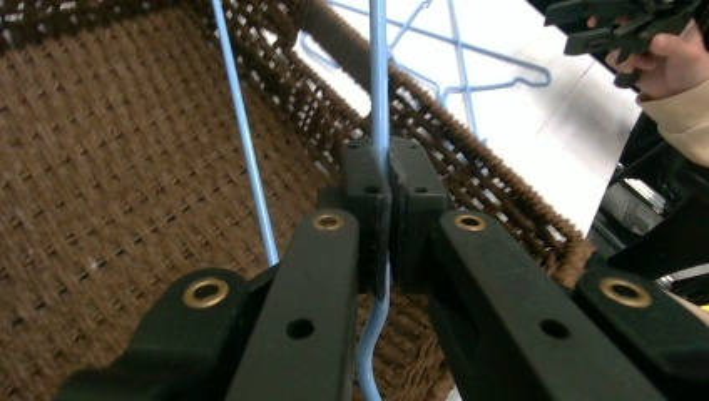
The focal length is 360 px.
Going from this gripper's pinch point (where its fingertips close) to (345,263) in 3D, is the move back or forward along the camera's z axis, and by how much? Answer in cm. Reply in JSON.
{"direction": "back", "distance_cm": 4.0}

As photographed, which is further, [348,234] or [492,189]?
[492,189]

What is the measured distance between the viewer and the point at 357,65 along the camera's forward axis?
0.773 ft

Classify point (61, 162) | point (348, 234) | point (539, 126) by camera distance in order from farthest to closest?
1. point (539, 126)
2. point (61, 162)
3. point (348, 234)

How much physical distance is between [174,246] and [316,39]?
0.17 metres

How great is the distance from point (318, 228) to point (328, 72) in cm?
31.6

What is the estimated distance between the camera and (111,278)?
21.3 centimetres

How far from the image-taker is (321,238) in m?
0.07

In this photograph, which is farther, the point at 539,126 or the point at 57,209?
the point at 539,126

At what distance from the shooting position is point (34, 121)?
23.7 cm

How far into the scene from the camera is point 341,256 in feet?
0.23

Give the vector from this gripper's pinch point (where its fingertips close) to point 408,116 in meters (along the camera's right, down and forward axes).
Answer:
(0.030, -0.050, 0.125)

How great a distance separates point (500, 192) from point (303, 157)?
157 millimetres

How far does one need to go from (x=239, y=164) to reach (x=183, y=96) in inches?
2.91

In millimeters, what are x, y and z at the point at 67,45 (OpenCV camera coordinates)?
(-214, -116, 269)

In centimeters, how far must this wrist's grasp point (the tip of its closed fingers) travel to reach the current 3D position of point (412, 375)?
17.1

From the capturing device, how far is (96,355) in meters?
0.19

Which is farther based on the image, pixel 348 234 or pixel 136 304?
pixel 136 304

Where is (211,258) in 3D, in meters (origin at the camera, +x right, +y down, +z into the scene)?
(-0.094, 0.038, 0.238)

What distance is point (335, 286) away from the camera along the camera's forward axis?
0.06 m

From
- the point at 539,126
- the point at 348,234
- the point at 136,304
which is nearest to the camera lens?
the point at 348,234

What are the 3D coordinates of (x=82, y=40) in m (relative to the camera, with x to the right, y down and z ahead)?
(-0.208, -0.122, 0.275)

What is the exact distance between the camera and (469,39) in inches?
19.29

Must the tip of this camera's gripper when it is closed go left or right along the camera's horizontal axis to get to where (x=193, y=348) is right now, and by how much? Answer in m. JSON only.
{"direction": "left", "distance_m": 0.028}

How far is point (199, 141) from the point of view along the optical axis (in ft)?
0.90

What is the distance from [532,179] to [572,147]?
0.11 meters
